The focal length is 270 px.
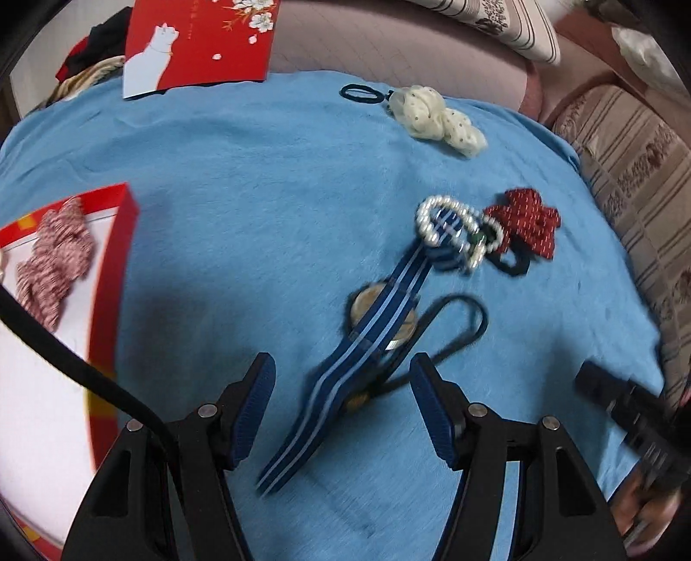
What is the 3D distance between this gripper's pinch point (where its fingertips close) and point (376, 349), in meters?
0.019

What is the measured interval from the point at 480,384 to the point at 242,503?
15.3cm

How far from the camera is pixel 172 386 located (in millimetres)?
109

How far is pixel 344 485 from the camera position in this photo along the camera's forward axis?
10.5cm

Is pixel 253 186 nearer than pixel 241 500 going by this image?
No

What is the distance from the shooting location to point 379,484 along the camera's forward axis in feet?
0.355

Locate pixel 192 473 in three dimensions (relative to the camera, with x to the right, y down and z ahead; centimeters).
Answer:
(-3.6, 4.4, 4.4)

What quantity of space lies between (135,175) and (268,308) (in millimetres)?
174

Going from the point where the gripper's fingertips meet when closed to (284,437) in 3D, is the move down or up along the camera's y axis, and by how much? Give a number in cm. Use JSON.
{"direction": "down", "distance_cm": 3.8}

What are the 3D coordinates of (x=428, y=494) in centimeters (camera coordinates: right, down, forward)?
(4.7, 11.4, 10.8)

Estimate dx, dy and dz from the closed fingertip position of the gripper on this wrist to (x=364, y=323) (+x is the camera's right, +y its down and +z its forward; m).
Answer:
(0.011, -0.016, 0.011)

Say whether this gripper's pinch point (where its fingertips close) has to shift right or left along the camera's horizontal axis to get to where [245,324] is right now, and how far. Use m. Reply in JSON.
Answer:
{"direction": "left", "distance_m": 0.052}

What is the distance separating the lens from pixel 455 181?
0.229 m

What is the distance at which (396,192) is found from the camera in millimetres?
199

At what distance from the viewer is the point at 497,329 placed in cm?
16.6

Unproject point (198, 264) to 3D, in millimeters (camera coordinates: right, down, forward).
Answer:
(-87, -14, 141)

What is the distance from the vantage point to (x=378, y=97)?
0.278 meters

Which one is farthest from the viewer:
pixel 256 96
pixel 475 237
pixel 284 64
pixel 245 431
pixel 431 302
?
pixel 284 64

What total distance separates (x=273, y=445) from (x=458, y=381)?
0.363 feet

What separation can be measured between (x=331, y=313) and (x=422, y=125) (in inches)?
8.96

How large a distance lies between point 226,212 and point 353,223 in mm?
87

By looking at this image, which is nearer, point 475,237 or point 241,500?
point 241,500

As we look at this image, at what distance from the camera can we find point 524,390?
0.148m

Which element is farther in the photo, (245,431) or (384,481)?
(384,481)

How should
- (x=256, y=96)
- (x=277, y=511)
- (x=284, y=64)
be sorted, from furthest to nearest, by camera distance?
1. (x=284, y=64)
2. (x=256, y=96)
3. (x=277, y=511)

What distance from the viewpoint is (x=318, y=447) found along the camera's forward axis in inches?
4.45

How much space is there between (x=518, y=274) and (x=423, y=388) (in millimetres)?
166
